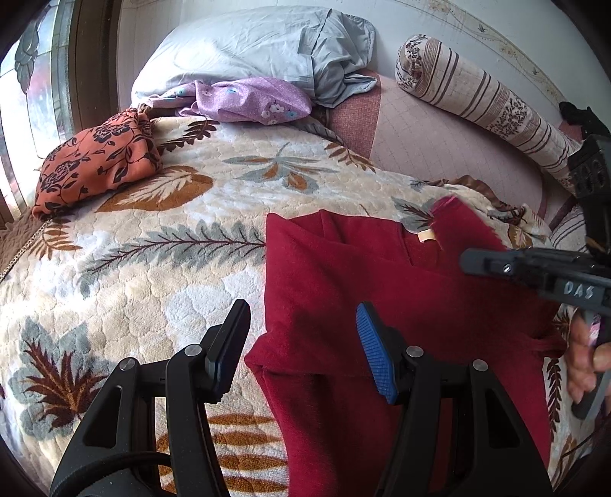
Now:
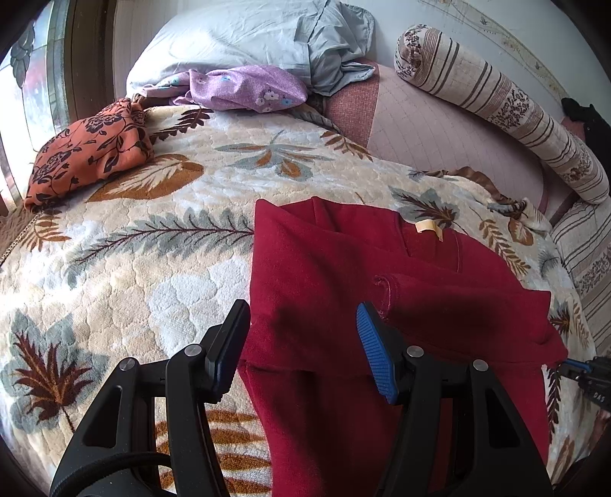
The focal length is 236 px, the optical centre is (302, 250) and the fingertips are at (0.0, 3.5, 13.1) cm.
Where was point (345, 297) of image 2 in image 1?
[351, 304]
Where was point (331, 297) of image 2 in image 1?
[340, 305]
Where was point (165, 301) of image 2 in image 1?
[182, 310]
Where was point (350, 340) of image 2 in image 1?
[355, 343]
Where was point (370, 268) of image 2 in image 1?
[375, 277]
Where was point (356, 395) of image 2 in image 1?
[365, 397]
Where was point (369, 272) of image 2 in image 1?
[374, 281]
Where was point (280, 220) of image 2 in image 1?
[290, 232]
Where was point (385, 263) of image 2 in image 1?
[389, 271]
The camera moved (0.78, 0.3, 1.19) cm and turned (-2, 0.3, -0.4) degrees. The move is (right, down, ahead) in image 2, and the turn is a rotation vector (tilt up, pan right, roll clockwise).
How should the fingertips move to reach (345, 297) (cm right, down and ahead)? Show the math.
Match in image 1: (351, 304)
Lens distortion: small
Without the rotation = (351, 304) rotated by (2, -0.3, 0.4) degrees = (349, 296)
Parallax in x = 349 − 345 = 4 px, too small to triangulate
Depth ≈ 17.3 cm
Right of the camera = (x − centre x) × depth ÷ focal length = (345 − 302) × 17.3 ÷ 236 = 3.2 cm
Down from the camera = (y − centre y) × depth ÷ focal length = (297 − 250) × 17.3 ÷ 236 = 3.4 cm
Offset = (right, down, depth) − fingertips = (3.2, 3.4, 17.3) − (0.0, 3.5, 13.1) = (3.2, -0.1, 4.2) cm
Would closing now pinch that exact spot? no
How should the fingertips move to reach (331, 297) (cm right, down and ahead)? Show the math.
Match in image 1: (340, 305)
Lens distortion: small
Without the rotation = (340, 305) rotated by (2, -0.3, 0.4) degrees = (338, 297)
Parallax in x = 338 − 331 = 7 px, too small to triangulate
Depth ≈ 16.6 cm
Right of the camera = (x − centre x) × depth ÷ focal length = (331 − 302) × 16.6 ÷ 236 = 2.0 cm
Down from the camera = (y − centre y) × depth ÷ focal length = (297 − 250) × 16.6 ÷ 236 = 3.3 cm
Offset = (right, down, depth) − fingertips = (2.0, 3.3, 16.6) − (0.0, 3.5, 13.1) = (2.0, -0.2, 3.5) cm
Would closing now pinch that exact spot? no
